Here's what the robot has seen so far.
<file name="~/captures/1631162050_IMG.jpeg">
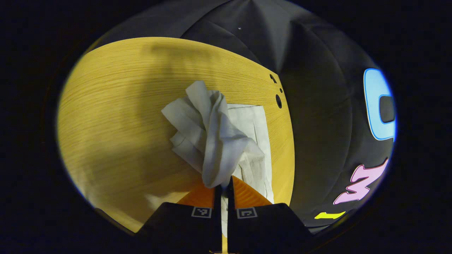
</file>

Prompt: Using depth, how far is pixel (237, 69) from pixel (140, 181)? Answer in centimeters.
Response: roughly 25.2 cm

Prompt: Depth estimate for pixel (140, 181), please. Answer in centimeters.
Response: roughly 7.3 cm

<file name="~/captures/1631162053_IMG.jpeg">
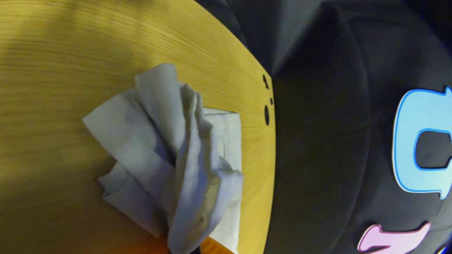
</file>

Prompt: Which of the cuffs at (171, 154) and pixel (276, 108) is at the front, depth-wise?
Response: the cuffs at (171, 154)

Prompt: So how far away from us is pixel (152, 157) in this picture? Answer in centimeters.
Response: roughly 10.3 cm

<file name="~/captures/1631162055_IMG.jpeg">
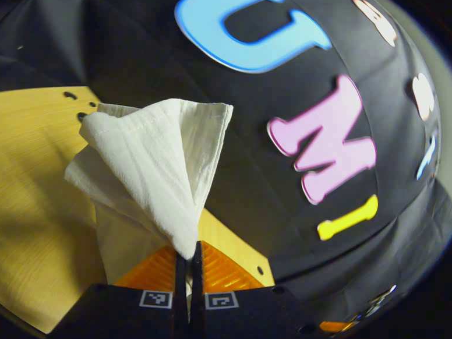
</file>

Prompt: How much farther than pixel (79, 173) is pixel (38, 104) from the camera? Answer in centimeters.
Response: roughly 12.5 cm

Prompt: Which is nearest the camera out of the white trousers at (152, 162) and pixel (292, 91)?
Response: the white trousers at (152, 162)

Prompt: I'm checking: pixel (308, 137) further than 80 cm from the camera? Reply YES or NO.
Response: NO

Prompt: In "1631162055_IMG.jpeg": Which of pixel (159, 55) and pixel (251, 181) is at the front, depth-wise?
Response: pixel (159, 55)

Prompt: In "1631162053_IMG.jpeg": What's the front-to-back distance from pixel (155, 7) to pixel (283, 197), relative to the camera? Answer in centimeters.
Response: roughly 40.7 cm

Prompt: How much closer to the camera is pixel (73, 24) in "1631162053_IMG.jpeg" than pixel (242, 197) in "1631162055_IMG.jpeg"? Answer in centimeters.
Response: 48.1 cm

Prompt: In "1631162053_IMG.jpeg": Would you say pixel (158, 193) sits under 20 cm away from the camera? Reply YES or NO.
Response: YES

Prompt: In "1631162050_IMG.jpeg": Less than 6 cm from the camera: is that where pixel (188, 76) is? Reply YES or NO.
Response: NO

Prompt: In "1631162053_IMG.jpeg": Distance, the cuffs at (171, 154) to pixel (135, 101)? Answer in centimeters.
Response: roughly 4.2 cm

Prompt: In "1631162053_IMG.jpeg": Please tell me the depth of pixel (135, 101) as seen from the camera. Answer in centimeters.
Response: roughly 10.1 cm

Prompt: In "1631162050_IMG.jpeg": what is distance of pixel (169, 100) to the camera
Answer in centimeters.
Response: roughly 10.4 cm

